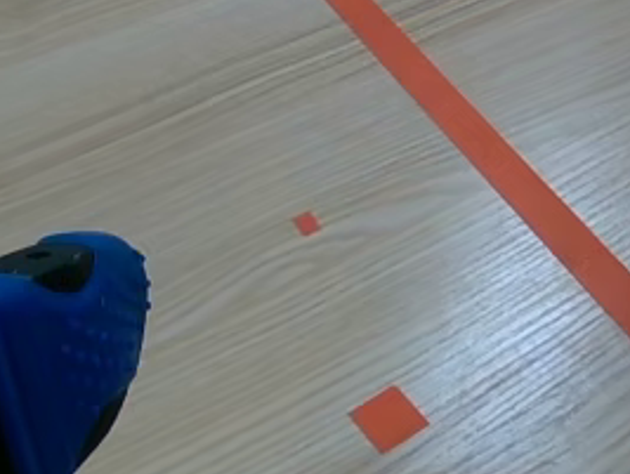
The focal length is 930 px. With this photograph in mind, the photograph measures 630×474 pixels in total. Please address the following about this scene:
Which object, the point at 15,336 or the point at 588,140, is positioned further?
the point at 588,140

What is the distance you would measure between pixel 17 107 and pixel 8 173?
0.038 m

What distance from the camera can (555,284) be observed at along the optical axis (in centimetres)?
34.6

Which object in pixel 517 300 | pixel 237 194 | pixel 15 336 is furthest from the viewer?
pixel 237 194

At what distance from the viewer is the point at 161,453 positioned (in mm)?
317

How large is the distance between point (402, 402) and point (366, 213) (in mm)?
85

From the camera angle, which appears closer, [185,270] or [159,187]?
[185,270]

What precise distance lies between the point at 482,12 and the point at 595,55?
0.059 m

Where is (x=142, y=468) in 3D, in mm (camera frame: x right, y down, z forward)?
(-55, 76, 314)

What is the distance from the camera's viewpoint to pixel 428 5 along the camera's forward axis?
450mm

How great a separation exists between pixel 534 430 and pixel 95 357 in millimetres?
230

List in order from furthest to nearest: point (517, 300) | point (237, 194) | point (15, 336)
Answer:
point (237, 194)
point (517, 300)
point (15, 336)

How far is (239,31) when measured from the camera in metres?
0.444

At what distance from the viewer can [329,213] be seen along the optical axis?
0.374 m

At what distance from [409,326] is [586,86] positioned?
0.500 ft

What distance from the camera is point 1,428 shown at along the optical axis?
0.318 feet

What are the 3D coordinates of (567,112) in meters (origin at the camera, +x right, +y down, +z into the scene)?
(0.112, -0.056, 0.401)

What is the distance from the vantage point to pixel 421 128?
40.0 cm

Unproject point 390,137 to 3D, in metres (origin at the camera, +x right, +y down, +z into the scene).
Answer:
(0.033, -0.043, 0.398)

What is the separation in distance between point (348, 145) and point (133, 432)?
14.8cm

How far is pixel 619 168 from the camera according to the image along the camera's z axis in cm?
37.9

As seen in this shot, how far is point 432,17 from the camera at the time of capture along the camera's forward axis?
444mm
